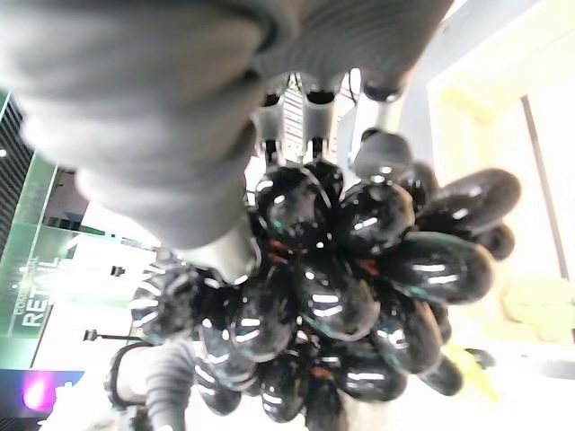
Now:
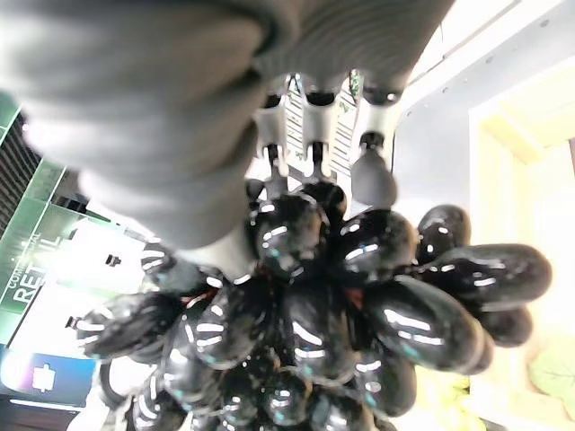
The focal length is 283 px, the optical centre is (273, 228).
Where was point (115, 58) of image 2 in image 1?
on the gripper
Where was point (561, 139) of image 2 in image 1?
[515, 98]
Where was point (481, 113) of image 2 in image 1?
[437, 85]
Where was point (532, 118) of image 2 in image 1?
[484, 84]
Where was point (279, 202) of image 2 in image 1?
moved
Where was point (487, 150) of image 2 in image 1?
[447, 118]
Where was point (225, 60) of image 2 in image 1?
on the gripper
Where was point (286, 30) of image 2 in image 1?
on the gripper
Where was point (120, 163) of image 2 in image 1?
on the gripper
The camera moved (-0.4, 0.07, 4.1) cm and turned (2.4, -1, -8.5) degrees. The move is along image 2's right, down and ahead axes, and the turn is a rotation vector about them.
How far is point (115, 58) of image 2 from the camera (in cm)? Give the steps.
In image 1: it moves with the camera, so can't triangulate
Estimated depth ≈ 4.0 cm
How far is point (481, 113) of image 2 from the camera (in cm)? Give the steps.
In image 1: (437, 85)
Lens distortion: small
With the camera's turn undone = (437, 85) rotated by (-2.4, 1, 8.5) degrees = (459, 124)
Shift in x = 459 - 481 = -22 px
Pixels from centre = 459 - 273 = 186 px
Depth = (focal length * move right - pixels from centre * move ahead) / shift = (283 * (-0.4) - 186 * 4.1) / (-22) = (-113.2 - 762.6) / (-22) = -875.8 / (-22) = 39.8 cm
